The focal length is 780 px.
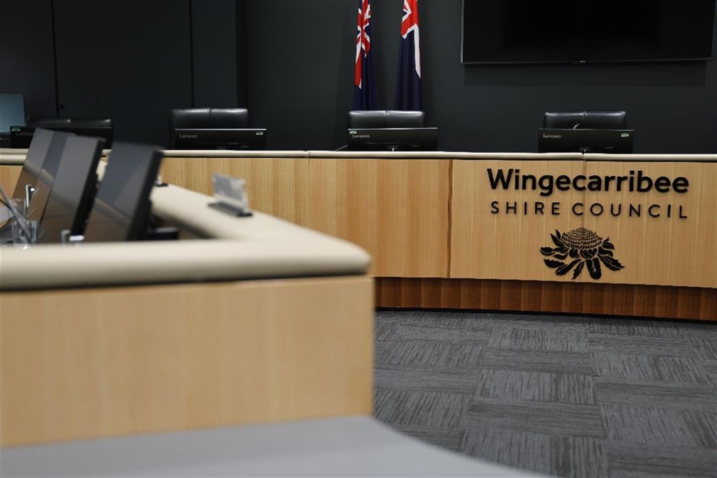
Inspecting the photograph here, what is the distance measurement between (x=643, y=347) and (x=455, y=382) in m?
0.99

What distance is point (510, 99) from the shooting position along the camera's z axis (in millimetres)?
6066

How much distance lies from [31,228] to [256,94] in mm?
4831

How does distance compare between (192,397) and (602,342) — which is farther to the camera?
(602,342)

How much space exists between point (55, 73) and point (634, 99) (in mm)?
4507

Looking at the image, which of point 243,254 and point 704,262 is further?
point 704,262

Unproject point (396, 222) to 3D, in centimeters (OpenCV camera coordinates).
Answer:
(19, -8, 389)

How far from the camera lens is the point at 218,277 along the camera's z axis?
98cm

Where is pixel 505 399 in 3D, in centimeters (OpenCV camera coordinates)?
(52, 57, 279)

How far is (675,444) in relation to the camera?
2.40 metres

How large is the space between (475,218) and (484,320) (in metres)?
0.51

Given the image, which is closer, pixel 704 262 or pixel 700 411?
pixel 700 411

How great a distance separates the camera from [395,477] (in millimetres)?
924

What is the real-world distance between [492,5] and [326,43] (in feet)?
4.43

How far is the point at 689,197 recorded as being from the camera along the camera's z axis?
365 centimetres

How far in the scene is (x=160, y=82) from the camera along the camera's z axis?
6.20 m

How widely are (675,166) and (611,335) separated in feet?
2.80

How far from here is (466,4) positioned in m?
5.96

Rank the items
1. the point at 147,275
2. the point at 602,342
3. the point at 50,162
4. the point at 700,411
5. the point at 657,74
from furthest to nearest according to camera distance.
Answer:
the point at 657,74, the point at 602,342, the point at 700,411, the point at 50,162, the point at 147,275

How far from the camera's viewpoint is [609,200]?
12.2 ft

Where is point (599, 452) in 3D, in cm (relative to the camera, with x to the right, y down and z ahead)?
(72, 64, 235)

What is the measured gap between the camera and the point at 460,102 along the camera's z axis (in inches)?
243

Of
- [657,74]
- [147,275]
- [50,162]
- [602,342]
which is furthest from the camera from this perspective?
[657,74]
